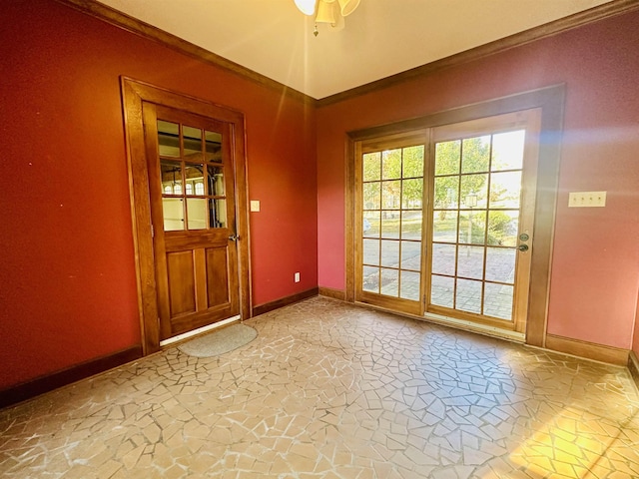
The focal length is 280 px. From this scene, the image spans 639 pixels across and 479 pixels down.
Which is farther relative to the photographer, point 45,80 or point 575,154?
point 575,154

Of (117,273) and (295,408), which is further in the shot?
(117,273)

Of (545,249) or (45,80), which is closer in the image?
(45,80)

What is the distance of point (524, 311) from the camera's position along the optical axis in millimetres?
2592

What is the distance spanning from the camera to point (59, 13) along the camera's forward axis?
6.29 ft

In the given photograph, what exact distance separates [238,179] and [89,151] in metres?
1.28

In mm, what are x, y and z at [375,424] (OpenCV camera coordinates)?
(329, 1081, 1634)

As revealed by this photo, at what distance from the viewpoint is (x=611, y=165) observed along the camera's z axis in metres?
2.15

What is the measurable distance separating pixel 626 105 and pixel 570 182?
0.61 m

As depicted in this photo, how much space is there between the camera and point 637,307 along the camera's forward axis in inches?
83.1

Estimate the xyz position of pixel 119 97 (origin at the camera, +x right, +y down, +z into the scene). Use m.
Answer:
(-1.58, -1.12, 2.21)

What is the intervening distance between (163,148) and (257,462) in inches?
98.1

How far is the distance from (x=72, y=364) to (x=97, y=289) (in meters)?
0.55

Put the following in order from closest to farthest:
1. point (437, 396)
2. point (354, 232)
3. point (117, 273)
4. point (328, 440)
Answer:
point (328, 440) → point (437, 396) → point (117, 273) → point (354, 232)

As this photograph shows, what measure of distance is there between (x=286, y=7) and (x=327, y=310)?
9.90 ft

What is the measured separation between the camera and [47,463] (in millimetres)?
1396

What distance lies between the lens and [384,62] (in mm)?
2850

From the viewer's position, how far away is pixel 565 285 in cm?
239

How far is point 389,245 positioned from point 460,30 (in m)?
2.16

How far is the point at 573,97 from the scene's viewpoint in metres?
2.26

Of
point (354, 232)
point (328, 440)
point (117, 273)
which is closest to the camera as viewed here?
point (328, 440)

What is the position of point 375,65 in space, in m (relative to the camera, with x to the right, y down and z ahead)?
(0.59, -1.81, 2.91)

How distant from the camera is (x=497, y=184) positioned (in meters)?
2.67
